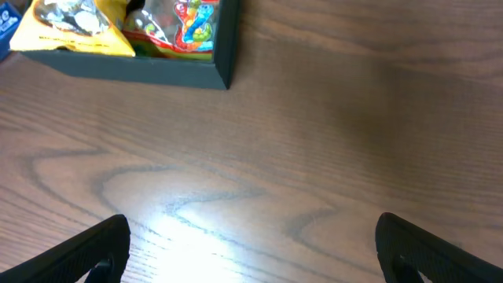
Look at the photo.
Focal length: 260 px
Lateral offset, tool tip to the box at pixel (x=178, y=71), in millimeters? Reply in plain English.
Measured sideways from the fingers, the position of the box at pixel (x=178, y=71) is 71 mm to the left.

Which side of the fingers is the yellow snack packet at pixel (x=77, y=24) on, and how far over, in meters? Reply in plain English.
Lining my fingers up with the yellow snack packet at pixel (x=77, y=24) takes a sideways move of 0.165 m to the left.

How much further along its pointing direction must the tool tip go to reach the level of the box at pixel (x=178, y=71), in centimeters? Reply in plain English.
The forward offset of the box at pixel (x=178, y=71) from the gripper's fingertips along the tool axis is 18.6 cm.

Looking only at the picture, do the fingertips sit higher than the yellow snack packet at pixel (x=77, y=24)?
No.

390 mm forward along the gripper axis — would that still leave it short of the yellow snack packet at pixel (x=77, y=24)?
No

